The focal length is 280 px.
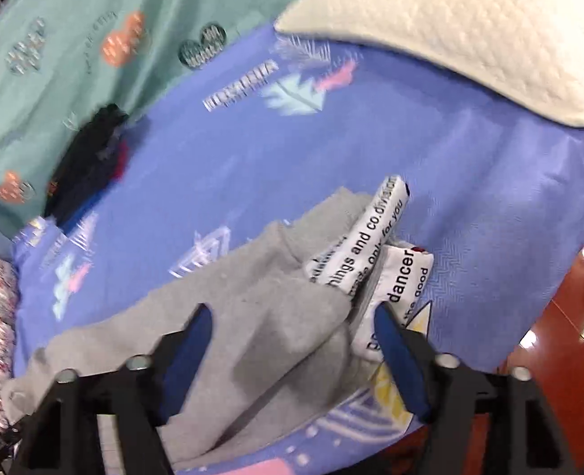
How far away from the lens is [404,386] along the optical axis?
7.7cm

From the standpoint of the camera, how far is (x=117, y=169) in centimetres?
51.1

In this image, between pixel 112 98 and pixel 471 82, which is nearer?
pixel 471 82

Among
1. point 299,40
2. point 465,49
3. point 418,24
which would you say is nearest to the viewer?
point 465,49

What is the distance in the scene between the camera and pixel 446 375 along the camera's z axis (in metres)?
0.064

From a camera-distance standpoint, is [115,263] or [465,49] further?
[115,263]

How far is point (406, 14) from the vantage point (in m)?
0.267

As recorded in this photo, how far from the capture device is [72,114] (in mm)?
534

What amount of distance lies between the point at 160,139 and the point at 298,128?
34.5 centimetres

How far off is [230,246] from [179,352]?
0.206m

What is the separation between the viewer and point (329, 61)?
449 millimetres

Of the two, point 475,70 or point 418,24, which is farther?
point 418,24

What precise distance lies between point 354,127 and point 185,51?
0.622 metres

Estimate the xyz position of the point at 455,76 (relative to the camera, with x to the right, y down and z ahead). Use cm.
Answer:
(21.1, -20.8, 26.7)

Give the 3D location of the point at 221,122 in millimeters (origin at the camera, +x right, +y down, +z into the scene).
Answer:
(-128, -208, 463)

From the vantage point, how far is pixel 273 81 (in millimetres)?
484

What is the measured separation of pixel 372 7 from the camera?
0.308 meters

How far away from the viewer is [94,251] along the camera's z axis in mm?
442

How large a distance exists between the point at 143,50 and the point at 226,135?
0.452m

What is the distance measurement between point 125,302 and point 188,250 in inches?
4.88

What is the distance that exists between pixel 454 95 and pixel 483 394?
31.2cm

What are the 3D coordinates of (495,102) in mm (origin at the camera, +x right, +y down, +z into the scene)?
(209, -138, 201)

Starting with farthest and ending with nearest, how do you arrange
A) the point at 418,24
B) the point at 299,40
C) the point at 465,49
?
the point at 299,40 > the point at 418,24 > the point at 465,49
